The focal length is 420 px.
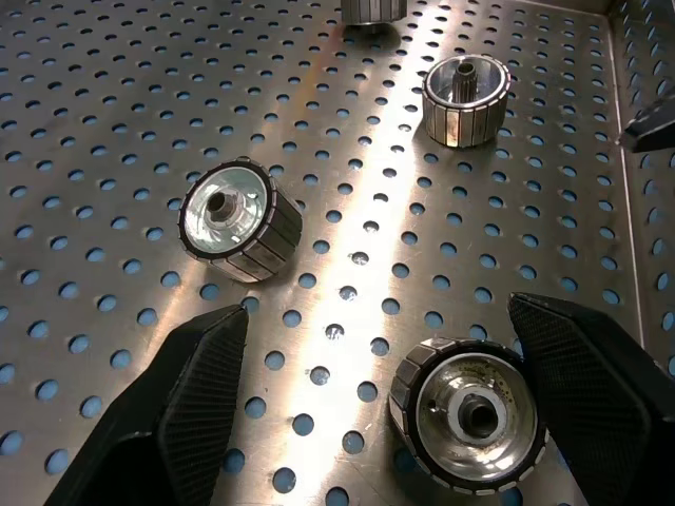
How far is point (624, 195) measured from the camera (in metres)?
0.17

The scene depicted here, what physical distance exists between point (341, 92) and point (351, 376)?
0.452ft

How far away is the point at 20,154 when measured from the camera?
169 mm

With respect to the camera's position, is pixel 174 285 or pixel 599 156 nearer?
pixel 174 285

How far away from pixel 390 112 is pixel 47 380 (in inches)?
6.58

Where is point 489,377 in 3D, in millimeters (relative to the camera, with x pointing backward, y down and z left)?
(-100, 29, -37)

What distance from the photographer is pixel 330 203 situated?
6.30 inches

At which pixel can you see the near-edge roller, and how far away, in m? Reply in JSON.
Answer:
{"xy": [469, 414], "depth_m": 0.093}

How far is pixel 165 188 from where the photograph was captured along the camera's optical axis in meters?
0.16

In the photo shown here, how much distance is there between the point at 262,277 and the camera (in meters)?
0.14

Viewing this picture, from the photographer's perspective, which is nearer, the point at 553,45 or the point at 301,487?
the point at 301,487

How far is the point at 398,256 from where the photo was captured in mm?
149

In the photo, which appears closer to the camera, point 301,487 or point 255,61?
point 301,487

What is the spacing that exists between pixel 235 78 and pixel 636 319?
0.20 m

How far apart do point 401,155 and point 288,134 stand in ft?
0.16

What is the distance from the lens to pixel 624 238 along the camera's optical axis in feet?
0.53

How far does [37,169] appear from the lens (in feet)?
0.54

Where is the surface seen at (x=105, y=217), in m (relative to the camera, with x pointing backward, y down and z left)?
(-0.151, -0.015, 0.084)
